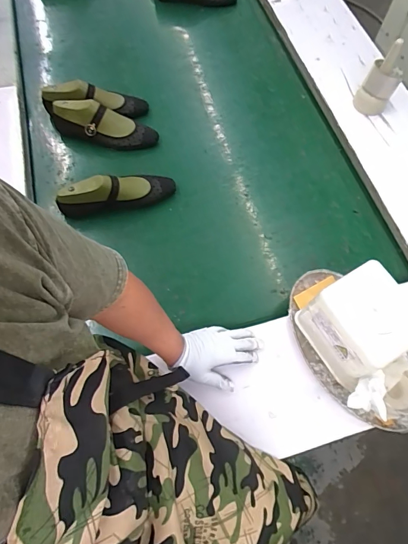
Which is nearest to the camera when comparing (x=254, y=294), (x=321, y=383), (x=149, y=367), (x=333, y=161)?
(x=149, y=367)

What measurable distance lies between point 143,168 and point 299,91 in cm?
56.3

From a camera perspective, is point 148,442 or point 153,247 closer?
point 148,442

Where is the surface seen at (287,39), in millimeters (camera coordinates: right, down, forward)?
(281, -779, 1185)

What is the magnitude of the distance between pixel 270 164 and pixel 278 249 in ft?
0.869

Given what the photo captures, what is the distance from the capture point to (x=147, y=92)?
1105 mm

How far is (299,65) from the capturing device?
114.4cm

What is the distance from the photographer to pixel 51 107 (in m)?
1.014

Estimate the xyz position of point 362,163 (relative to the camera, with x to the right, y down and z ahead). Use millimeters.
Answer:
(433, -298, 981)

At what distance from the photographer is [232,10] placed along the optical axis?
4.428 ft

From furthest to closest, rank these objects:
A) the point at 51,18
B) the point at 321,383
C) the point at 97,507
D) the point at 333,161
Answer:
the point at 51,18 → the point at 333,161 → the point at 321,383 → the point at 97,507

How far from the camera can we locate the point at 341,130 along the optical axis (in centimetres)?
104.1

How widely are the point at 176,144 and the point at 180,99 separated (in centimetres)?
18.0

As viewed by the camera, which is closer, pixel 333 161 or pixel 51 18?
pixel 333 161

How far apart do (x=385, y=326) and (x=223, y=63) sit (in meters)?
1.017

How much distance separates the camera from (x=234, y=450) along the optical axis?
1.926 ft

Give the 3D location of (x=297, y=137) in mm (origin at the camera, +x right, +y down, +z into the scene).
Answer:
(273, -394, 1050)

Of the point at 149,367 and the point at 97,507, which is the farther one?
the point at 149,367

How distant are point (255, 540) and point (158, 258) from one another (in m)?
0.566

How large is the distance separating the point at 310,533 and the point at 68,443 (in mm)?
1313

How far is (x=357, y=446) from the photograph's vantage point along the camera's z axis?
1.369 metres

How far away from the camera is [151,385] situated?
58.1cm

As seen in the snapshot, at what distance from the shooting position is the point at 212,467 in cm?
55.3
